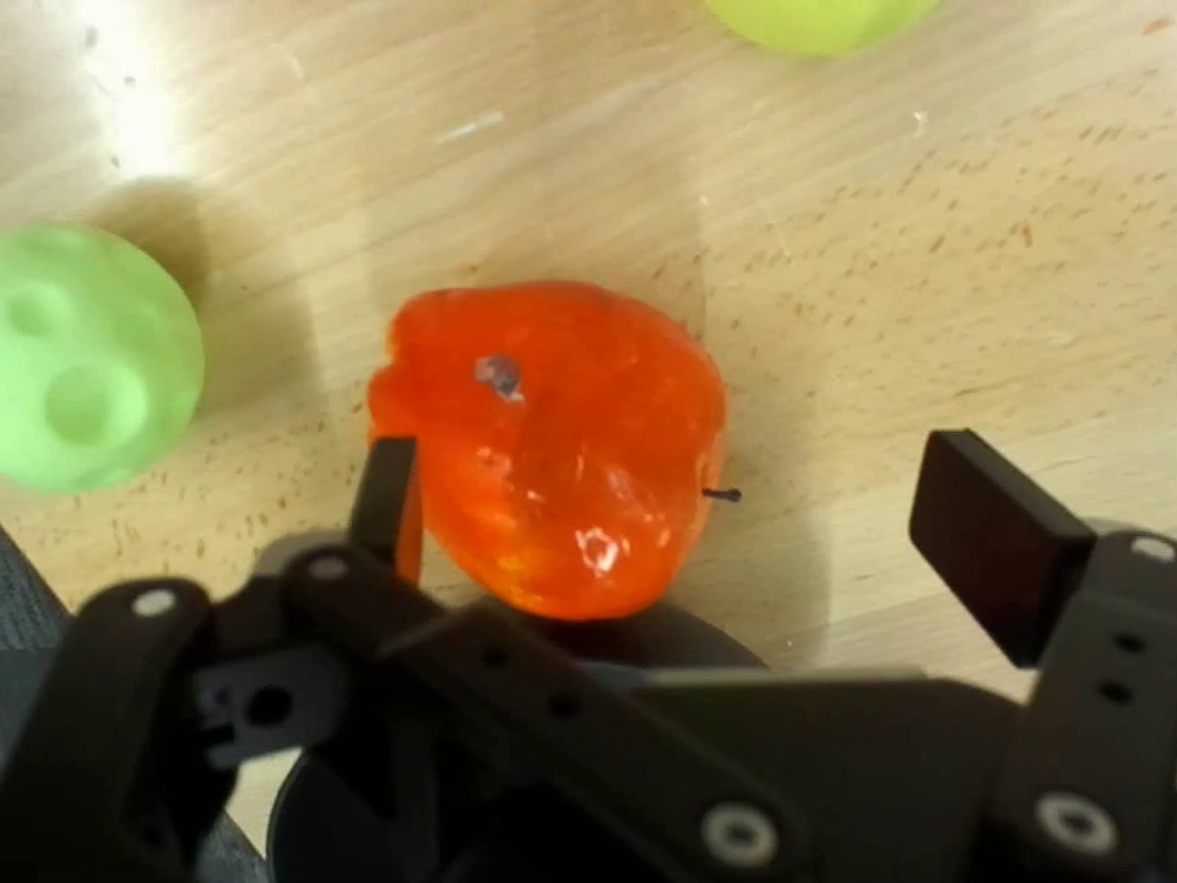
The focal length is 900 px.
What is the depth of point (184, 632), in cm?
10.0
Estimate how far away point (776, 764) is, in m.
0.083
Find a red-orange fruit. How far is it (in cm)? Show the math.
Pixel: (552, 448)
Edges: (371, 380), (701, 499)
Apparent size = √((701 - 371)² + (499 - 380)²) = 351 px
Physical size ≈ 7.6 cm
Distance from the camera = focal length · physical size / apparent size = 900 · 7.6 / 351 = 19.5 cm
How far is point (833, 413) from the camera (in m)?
0.243
